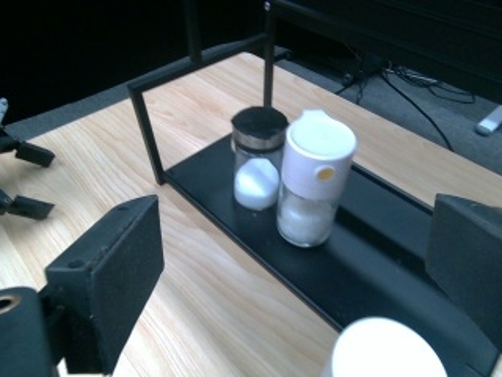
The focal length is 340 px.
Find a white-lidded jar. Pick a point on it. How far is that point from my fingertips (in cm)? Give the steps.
Where the fingertips would meet: pixel (288, 208), depth ≈ 11.2 cm
White-lidded jar: pixel (320, 140), depth ≈ 28.4 cm
Forward = object depth - fingertip depth = 28.4 - 11.2 = 17.2 cm
Right of the fingertips ≈ 4.1 cm
Down from the fingertips ≈ -4.6 cm
Distance = sqrt(forward^2 + right^2 + down^2) = sqrt(17.2^2 + 4.1^2 + (-4.6)^2) = 18.3 cm
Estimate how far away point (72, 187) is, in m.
0.43
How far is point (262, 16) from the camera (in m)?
1.58
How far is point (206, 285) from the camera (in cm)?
34.6
